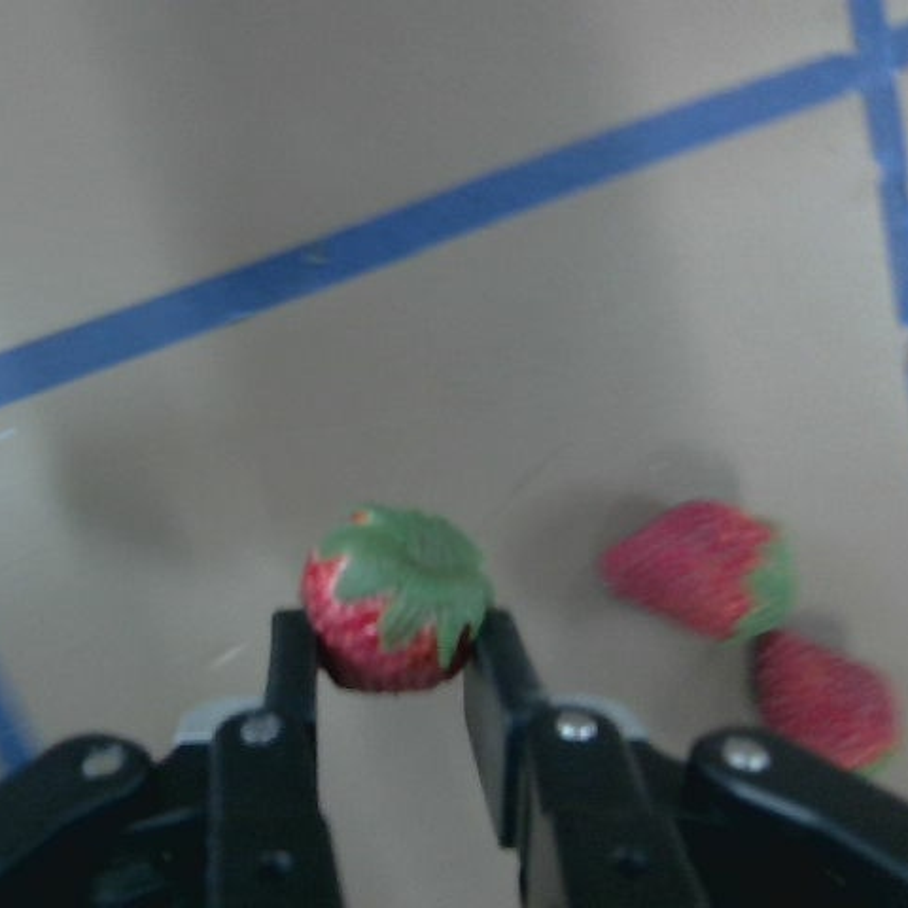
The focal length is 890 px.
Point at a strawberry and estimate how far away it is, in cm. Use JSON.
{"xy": [394, 591], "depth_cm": 13.9}
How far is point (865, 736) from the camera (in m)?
0.209
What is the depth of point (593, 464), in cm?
19.8
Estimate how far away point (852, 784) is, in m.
0.099
